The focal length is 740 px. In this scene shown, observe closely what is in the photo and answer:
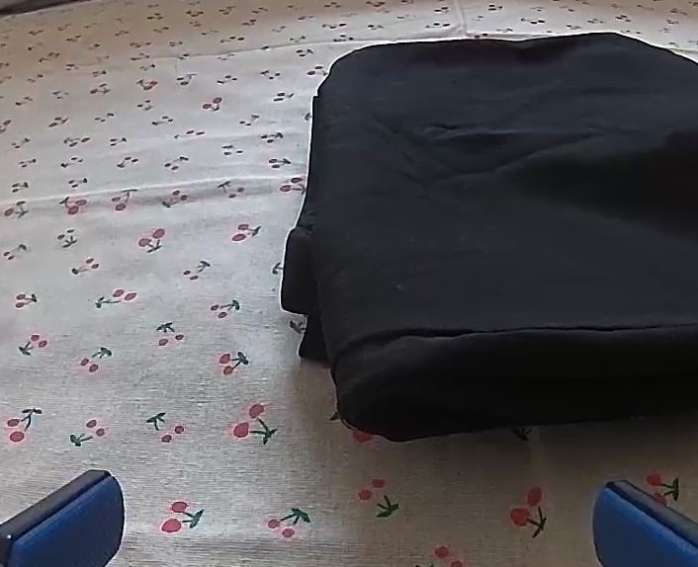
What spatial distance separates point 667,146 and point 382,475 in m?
0.187

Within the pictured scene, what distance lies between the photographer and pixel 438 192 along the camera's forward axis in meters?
0.276

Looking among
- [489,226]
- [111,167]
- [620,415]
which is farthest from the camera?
[111,167]

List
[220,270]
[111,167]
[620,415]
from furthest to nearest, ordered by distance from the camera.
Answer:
[111,167], [220,270], [620,415]

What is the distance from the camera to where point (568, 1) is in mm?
552

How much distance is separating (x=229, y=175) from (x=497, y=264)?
0.172 meters

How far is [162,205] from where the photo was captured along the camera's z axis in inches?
13.68

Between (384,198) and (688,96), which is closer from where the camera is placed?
(384,198)

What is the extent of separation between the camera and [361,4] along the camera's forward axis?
563 mm

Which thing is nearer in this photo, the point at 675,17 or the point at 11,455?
the point at 11,455

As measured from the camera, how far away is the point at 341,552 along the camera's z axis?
0.195 meters

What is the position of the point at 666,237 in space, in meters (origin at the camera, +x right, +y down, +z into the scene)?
(0.119, -0.018, 0.259)

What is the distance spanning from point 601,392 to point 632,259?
0.065 meters

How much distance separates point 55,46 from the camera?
0.536 m

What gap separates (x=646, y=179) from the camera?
28.1 centimetres

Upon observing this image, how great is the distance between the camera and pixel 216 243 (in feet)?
1.037

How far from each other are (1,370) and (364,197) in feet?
0.510

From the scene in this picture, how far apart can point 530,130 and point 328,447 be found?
0.176 metres

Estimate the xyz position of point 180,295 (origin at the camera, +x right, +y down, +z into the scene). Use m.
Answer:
(-0.067, 0.005, 0.288)

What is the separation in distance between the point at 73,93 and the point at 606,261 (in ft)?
1.244

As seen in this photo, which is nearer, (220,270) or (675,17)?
(220,270)

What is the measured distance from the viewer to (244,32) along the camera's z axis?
522mm

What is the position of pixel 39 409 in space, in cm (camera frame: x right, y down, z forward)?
(-11.2, 4.4, 24.6)
